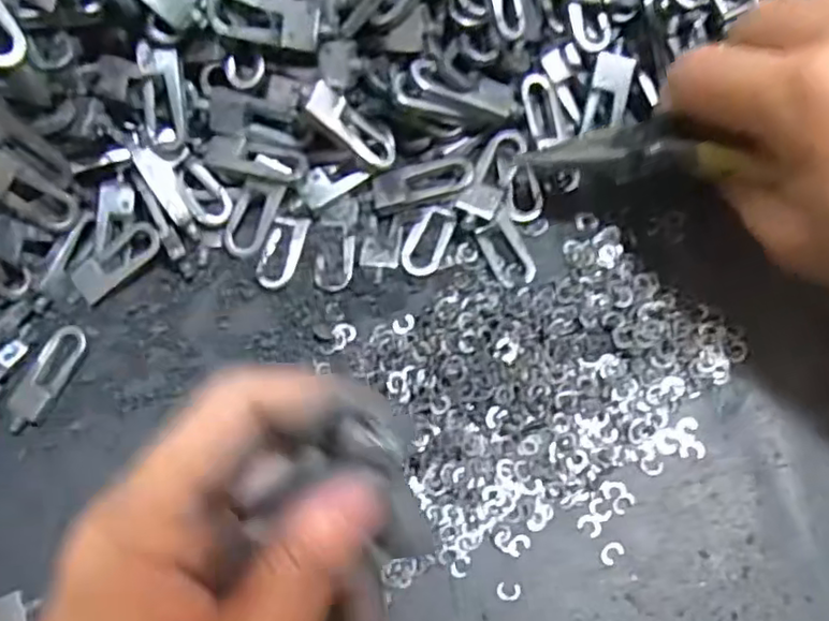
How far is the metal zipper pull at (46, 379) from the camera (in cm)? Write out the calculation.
Endpoints: (81, 328), (9, 430)
True span: about 4.8 cm
Span in the image = sqrt((81 - 9)^2 + (430 - 328)^2) = 125 px
Focal length: about 670 px
Distance from the camera = focal length * true span / span in the image = 670 * 4.8 / 125 = 25.7 cm
